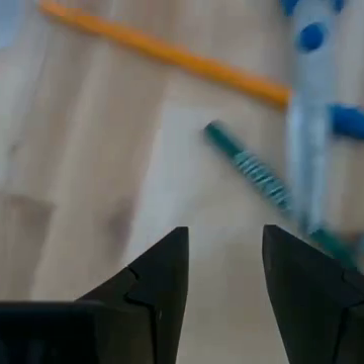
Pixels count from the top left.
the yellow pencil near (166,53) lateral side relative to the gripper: left
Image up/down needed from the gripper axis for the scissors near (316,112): up
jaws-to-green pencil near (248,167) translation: right 1.1 centimeters, up 1.5 centimeters and forward 3.7 centimeters
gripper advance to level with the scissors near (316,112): 3.6 centimeters
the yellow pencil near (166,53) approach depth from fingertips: 7.5 centimeters
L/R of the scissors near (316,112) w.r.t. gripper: right
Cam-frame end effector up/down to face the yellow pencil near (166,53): up
